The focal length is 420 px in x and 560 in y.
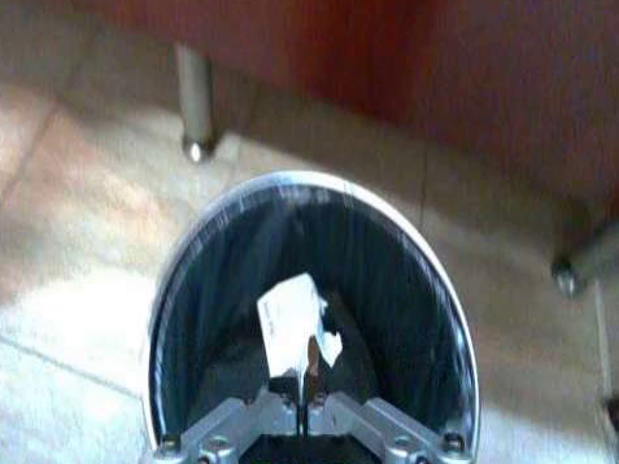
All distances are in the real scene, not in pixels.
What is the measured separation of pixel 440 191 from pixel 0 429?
27.27 inches

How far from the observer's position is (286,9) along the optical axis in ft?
1.45

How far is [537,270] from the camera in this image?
0.71 metres

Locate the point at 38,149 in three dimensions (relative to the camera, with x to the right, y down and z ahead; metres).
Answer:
(-0.433, -0.099, 0.643)

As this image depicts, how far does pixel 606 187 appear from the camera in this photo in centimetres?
49.6

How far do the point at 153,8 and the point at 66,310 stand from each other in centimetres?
32.4

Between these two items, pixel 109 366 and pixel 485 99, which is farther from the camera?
pixel 109 366

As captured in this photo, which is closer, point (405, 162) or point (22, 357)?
point (22, 357)

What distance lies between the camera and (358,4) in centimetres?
42.0

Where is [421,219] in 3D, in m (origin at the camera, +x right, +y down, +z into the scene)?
(0.180, -0.014, 0.710)

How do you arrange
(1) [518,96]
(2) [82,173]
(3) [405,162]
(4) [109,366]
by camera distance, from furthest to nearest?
1. (3) [405,162]
2. (2) [82,173]
3. (4) [109,366]
4. (1) [518,96]

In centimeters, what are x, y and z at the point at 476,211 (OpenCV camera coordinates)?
(27.8, -2.4, 73.4)

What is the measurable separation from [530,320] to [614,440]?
0.15 metres

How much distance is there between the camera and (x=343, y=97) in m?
0.50

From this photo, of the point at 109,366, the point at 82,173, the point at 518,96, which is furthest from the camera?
the point at 82,173

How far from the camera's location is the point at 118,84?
71.9cm

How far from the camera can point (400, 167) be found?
2.445 ft

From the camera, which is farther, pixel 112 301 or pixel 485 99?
pixel 112 301

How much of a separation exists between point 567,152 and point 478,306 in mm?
239

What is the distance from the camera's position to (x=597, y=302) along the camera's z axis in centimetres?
69.7

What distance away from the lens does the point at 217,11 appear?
0.46 m

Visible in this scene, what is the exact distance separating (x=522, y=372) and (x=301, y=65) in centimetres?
45.6

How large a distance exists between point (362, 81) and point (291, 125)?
0.28 m
